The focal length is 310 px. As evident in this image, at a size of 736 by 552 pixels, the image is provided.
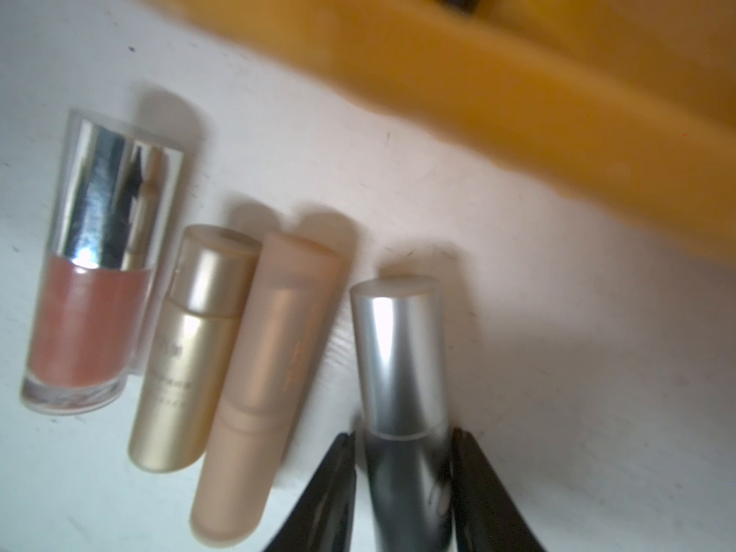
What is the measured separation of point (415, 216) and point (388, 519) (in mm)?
72

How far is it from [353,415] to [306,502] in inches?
1.19

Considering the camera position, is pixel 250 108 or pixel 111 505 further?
pixel 111 505

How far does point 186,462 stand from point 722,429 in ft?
0.501

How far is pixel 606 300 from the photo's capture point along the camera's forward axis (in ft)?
0.256

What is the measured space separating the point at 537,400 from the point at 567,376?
0.011m

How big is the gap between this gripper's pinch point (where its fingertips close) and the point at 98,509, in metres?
0.112

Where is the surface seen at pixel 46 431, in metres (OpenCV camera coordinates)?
(-0.110, 0.050, 0.119)

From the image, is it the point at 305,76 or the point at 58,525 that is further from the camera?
the point at 58,525

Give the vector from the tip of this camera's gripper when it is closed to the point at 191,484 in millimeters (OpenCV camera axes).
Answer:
(-69, 16, 17)

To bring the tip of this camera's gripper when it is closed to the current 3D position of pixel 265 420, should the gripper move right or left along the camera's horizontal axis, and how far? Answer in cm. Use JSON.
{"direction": "left", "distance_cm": 3.6}

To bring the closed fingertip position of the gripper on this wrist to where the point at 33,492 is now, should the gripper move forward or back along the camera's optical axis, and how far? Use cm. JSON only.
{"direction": "forward", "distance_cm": 3.0}

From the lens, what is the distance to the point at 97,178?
0.261 feet

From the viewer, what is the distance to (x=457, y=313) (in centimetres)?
8.6

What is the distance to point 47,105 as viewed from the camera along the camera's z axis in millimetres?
96

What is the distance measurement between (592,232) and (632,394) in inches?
1.78

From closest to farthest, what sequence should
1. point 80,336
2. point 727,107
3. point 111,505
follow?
point 727,107 → point 80,336 → point 111,505

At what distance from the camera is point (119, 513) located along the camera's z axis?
0.393 feet

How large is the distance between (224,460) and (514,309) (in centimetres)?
8.8

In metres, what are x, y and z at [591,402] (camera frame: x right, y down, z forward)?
(0.065, 0.034, 0.084)

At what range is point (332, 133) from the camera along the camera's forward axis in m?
0.082

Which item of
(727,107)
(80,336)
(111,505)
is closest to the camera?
(727,107)

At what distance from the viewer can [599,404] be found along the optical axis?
8.3 cm

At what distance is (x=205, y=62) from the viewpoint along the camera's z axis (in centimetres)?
8.4

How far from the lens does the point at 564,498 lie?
0.295 feet

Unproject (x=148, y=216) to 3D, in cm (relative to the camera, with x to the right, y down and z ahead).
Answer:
(-5.6, -1.4, 8.5)

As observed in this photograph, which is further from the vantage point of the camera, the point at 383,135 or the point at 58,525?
the point at 58,525
